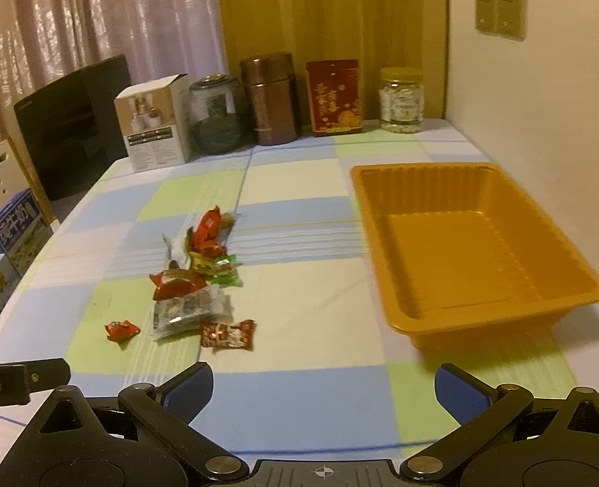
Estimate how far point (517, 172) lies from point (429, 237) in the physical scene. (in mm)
257 millimeters

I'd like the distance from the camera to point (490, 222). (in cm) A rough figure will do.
42 centimeters

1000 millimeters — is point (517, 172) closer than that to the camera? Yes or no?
yes

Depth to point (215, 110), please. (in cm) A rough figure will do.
67 centimeters

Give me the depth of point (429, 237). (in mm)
406 millimeters

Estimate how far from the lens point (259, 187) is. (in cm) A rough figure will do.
57 centimeters

